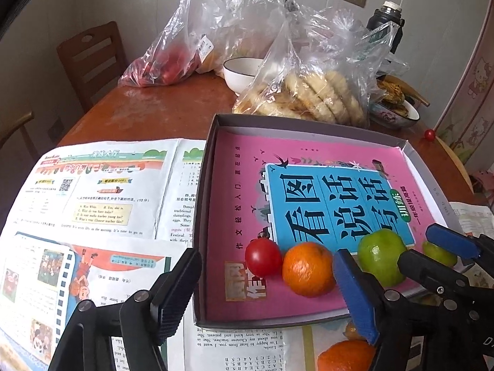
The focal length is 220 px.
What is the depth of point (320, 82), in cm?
25.6
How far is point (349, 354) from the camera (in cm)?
10.8
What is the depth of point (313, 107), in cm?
27.1
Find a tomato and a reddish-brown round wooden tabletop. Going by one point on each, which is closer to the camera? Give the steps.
Tomato: pixel (263, 257), depth ≈ 14.7 cm
Reddish-brown round wooden tabletop: pixel (161, 112), depth ≈ 30.6 cm
Compare the depths: 14.7 < 30.6
Closer: tomato
